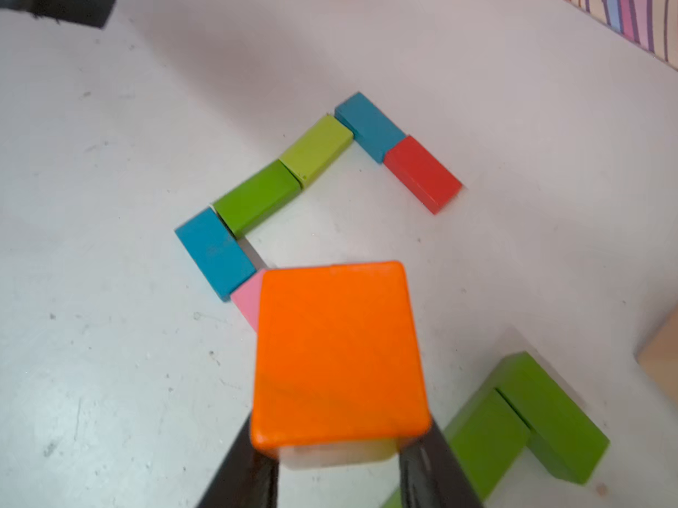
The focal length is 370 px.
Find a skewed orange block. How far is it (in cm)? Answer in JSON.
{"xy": [340, 392], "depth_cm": 6.8}
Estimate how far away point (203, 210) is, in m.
0.28
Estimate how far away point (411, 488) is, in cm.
8.2
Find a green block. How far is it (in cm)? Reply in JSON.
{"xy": [271, 189], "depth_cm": 28.0}
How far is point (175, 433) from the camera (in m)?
0.22
